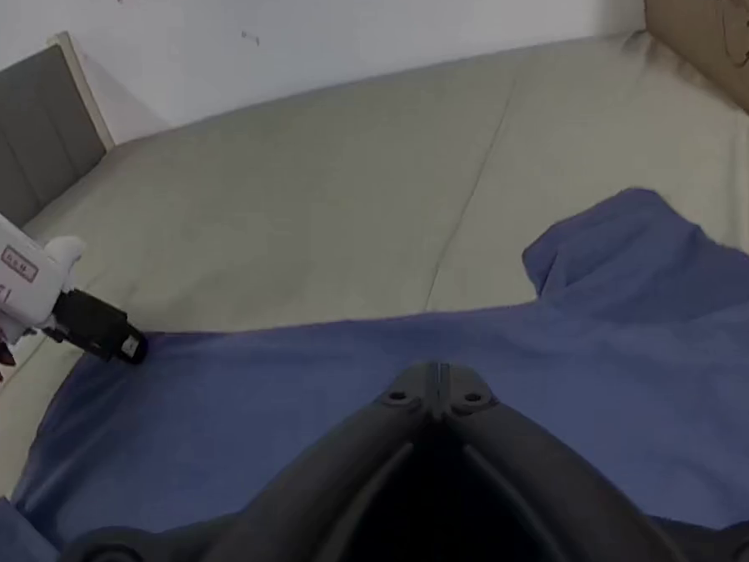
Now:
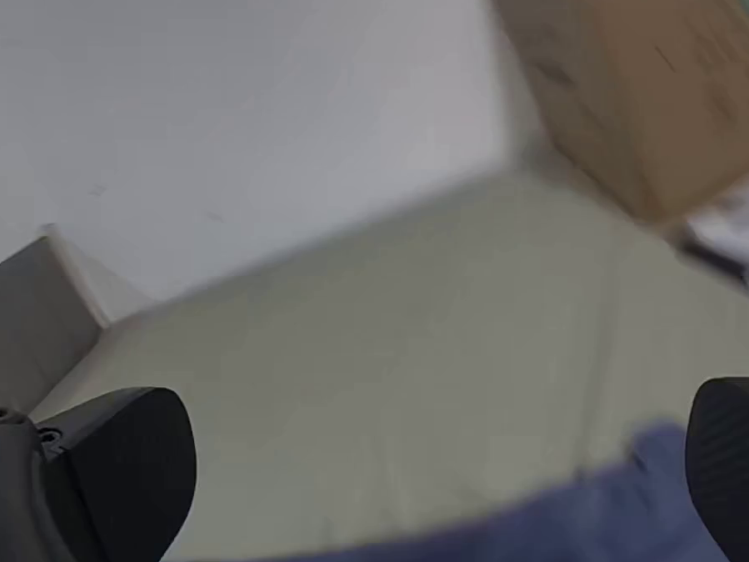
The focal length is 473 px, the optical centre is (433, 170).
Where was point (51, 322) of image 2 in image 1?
[49, 137]
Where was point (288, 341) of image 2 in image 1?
[316, 187]
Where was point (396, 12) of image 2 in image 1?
out of view
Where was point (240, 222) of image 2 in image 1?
[279, 49]
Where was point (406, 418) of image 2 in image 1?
[472, 313]
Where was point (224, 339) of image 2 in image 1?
[238, 175]
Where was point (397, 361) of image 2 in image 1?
[461, 234]
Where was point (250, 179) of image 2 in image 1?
[300, 3]
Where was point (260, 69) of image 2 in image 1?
out of view
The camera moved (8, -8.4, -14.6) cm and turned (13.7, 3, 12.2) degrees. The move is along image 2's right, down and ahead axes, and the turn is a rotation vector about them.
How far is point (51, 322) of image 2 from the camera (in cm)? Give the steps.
Same point in image 1: (49, 137)
Lens distortion: too large to triangulate
Estimated depth: about 102.5 cm
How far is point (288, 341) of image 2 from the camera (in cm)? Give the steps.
Same point in image 1: (316, 187)
Lens distortion: too large to triangulate
Estimated depth: about 80.2 cm
